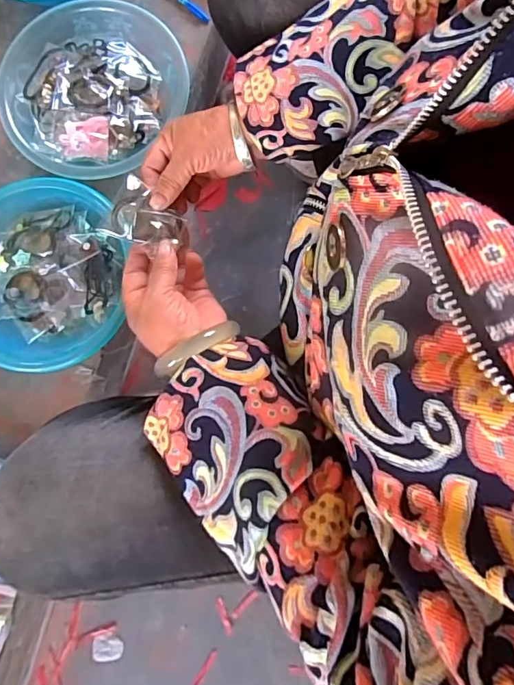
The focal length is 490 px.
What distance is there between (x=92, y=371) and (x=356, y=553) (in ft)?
1.464

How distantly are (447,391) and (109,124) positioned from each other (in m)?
0.560

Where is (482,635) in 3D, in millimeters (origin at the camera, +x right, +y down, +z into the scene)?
(77, 94, 203)

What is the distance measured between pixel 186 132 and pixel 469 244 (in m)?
0.317

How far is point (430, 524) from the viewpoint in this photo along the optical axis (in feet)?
0.710

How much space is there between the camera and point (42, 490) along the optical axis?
0.392 metres

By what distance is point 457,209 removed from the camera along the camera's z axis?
0.477 feet

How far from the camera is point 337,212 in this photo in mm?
236

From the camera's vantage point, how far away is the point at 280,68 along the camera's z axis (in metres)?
0.357

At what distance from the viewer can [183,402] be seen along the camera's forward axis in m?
0.379

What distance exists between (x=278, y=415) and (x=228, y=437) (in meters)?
0.037

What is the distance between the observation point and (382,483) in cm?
24.3

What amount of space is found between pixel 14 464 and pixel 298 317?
24.6 cm

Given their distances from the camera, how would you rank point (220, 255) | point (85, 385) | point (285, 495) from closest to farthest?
1. point (285, 495)
2. point (85, 385)
3. point (220, 255)

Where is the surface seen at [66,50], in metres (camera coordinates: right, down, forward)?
(-0.261, -0.396, 0.582)

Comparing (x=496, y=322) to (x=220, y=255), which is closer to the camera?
(x=496, y=322)

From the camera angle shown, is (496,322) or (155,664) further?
(155,664)

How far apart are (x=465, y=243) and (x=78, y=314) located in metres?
0.563

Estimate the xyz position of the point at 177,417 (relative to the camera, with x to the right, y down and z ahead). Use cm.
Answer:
(-5.8, 4.6, 38.1)

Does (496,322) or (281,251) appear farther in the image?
(281,251)

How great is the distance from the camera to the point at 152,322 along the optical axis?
1.306 ft

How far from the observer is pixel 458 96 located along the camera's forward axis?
154 mm

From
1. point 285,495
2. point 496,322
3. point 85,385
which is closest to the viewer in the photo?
point 496,322
